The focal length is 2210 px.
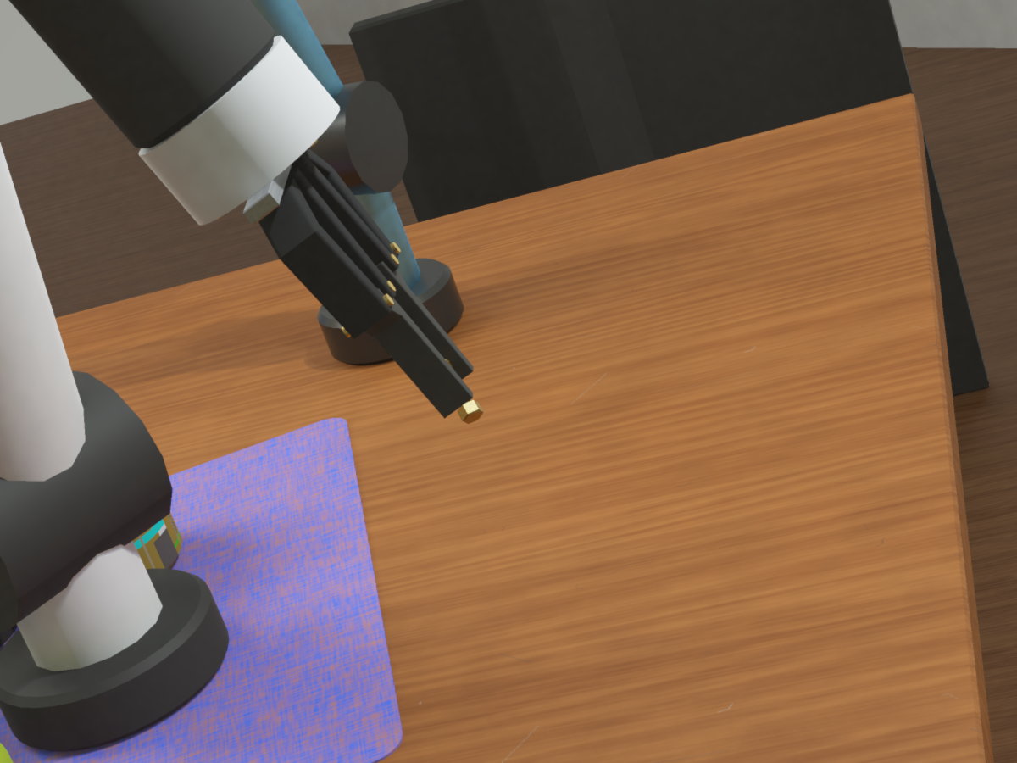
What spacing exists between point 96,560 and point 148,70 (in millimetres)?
428

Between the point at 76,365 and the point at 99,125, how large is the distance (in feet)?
13.077

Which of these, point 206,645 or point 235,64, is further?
point 206,645

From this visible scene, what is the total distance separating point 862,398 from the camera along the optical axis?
1208 millimetres

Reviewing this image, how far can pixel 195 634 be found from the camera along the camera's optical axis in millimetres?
1145

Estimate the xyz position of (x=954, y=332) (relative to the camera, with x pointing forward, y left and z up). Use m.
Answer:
(2.788, -0.563, 0.061)

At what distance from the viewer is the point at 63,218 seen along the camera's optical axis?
16.067 feet

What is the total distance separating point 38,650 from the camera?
114.6 cm

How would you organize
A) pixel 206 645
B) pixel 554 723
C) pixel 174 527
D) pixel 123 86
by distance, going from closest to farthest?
pixel 123 86
pixel 554 723
pixel 206 645
pixel 174 527

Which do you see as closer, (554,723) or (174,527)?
(554,723)

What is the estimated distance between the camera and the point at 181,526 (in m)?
1.343

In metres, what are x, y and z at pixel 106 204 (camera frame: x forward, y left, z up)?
(4.883, 0.888, 0.390)

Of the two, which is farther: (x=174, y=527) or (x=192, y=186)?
(x=174, y=527)

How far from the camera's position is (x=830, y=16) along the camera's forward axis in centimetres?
262.4

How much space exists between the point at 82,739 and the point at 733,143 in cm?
72.9

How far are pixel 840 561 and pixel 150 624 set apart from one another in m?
0.361

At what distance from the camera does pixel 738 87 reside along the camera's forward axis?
267.9 cm

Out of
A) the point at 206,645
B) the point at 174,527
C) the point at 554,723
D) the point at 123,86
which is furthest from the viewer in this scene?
the point at 174,527

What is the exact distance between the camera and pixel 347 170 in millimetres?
1414

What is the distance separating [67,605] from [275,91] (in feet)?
1.446

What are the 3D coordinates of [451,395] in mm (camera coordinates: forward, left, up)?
(815, 21, -5)

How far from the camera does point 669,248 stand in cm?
149.1

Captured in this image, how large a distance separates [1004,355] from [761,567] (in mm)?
1881
